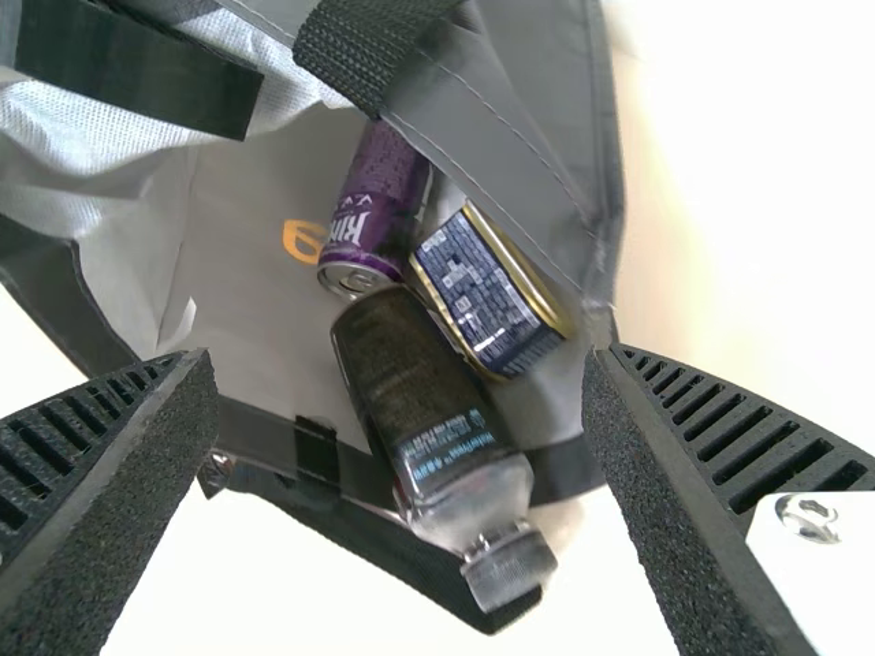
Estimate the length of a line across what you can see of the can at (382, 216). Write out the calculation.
Physical size ≈ 5.1 cm
Edges: (337, 201), (415, 227)
Size in pixels = √((415 − 337)² + (227 − 201)²) = 82 px
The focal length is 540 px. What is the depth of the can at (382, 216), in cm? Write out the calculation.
Depth = focal length × physical size / size in pixels = 540 × 5.1 / 82 = 33.6 cm
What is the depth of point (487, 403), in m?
0.262
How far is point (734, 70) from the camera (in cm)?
35.1
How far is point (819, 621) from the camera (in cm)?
5.2
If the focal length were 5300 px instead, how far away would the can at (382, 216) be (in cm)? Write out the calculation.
Depth = focal length × physical size / size in pixels = 5300 × 5.1 / 82 = 329.6 cm
